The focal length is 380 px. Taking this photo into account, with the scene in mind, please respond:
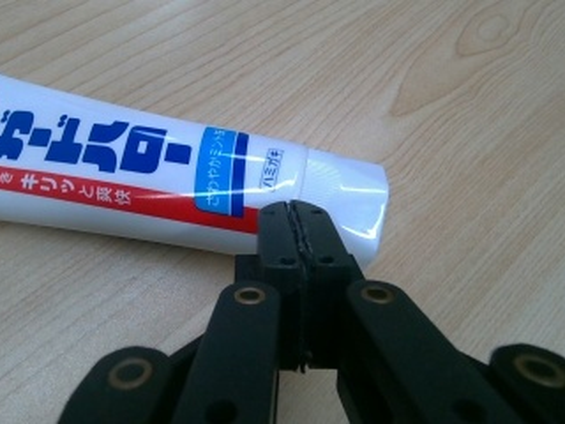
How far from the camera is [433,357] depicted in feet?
0.188

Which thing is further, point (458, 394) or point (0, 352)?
point (0, 352)

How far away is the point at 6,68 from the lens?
14.7 centimetres

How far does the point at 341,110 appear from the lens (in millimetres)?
171

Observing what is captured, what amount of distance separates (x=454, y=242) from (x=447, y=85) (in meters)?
0.080

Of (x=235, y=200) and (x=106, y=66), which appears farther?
(x=106, y=66)

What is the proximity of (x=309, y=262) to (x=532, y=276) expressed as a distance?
0.121 metres

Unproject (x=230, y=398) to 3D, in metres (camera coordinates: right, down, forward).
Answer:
(-0.007, 0.024, 0.049)

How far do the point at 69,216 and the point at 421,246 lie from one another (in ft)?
0.415

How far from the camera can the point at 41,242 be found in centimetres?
12.5

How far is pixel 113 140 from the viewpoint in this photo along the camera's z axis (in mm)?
116

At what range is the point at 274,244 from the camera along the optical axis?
0.275ft

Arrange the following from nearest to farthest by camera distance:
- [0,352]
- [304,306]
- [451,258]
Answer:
[304,306]
[0,352]
[451,258]

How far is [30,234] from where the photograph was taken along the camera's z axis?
125 mm

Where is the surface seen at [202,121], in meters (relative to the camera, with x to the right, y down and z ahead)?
(-0.033, -0.037, 0.155)

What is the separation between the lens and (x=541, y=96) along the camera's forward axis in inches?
7.78

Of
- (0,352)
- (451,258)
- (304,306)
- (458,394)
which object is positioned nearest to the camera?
(458,394)

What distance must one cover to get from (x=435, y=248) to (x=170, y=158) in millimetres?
105

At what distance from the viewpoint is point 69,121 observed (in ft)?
0.387

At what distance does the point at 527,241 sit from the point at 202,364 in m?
0.156

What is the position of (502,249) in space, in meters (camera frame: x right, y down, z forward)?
(0.087, 0.015, 0.159)

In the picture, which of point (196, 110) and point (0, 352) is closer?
point (0, 352)
